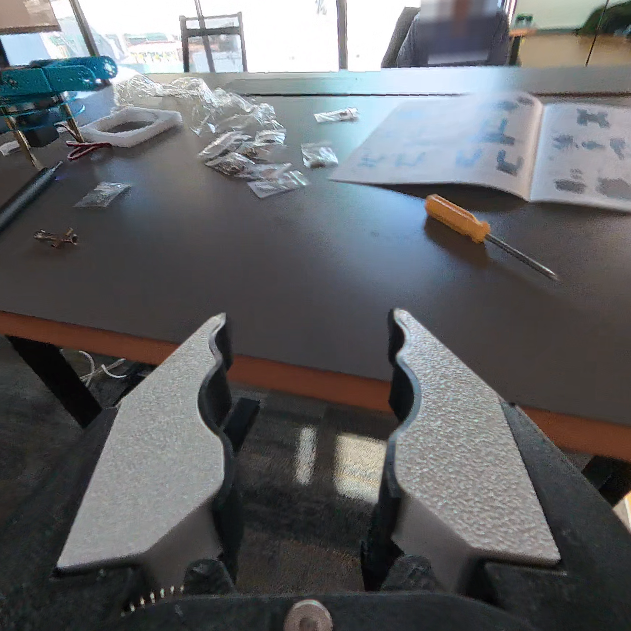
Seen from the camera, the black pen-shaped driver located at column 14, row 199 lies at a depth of 46.1 centimetres.
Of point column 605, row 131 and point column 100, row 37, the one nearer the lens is point column 605, row 131.
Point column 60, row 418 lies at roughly 157.2 centimetres from the camera.
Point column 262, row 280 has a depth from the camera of 32.7 centimetres.
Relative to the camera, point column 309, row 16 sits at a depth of 342.4 centimetres.
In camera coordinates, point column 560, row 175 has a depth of 41.4 centimetres.
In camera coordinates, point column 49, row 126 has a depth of 57.3 centimetres.
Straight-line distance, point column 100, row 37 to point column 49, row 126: 443.5 centimetres.
